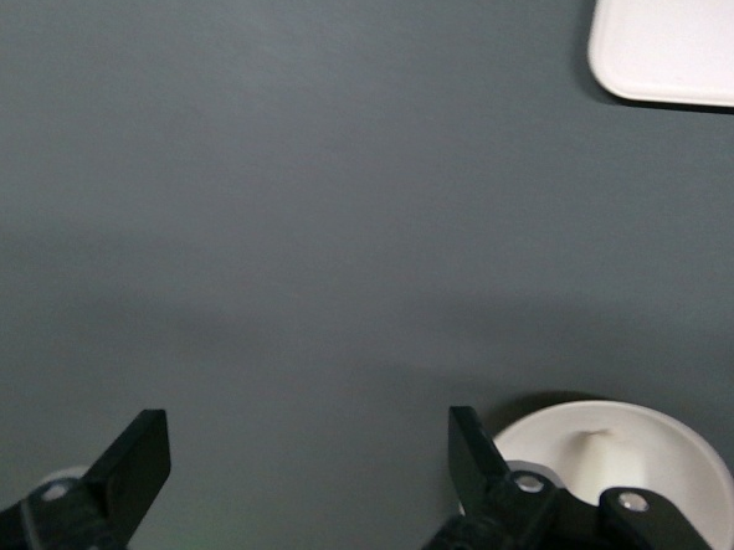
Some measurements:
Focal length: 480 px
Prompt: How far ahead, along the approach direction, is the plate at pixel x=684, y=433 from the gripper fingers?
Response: 18.7 centimetres

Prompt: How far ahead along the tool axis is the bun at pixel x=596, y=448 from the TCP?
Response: 21.1 centimetres

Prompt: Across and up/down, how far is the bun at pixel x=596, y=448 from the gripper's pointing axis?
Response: right 21.6 centimetres / down 11.1 centimetres

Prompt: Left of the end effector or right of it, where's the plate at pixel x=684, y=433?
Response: right

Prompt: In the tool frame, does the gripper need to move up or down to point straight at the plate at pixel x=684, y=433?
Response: down

